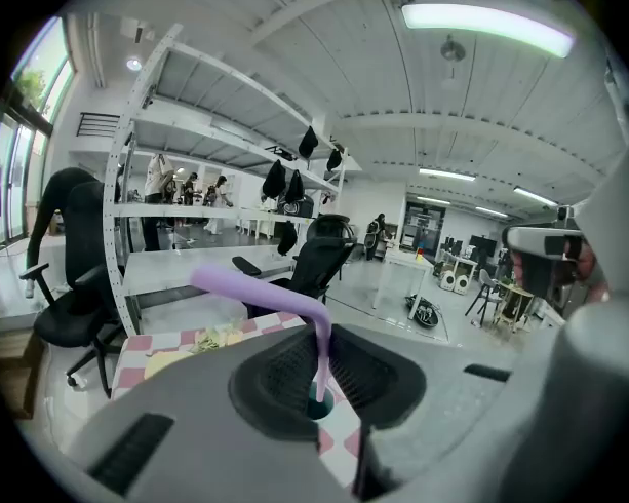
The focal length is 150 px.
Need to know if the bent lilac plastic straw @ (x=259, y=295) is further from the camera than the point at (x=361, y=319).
No
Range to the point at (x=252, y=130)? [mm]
Estimated at 1270 millimetres.
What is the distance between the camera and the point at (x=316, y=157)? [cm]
Roughly 181.9 centimetres from the viewpoint.
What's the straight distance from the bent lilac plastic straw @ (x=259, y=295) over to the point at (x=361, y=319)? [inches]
roughly 72.6 inches
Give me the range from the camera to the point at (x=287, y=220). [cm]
Somewhere near 122.3 centimetres.
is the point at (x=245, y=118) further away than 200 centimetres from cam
No
